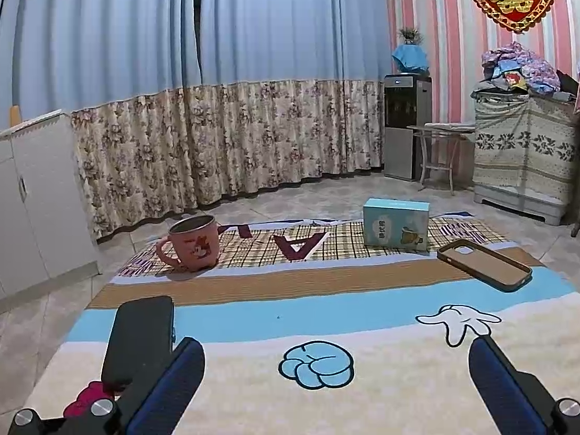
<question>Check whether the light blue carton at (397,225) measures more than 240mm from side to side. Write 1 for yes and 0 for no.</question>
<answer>0</answer>
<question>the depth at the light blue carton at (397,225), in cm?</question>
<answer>51.9cm</answer>
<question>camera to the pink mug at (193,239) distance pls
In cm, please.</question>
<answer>45.1cm</answer>
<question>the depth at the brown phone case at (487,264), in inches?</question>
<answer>18.0in</answer>
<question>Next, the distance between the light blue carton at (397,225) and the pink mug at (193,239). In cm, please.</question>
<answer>32.0cm</answer>
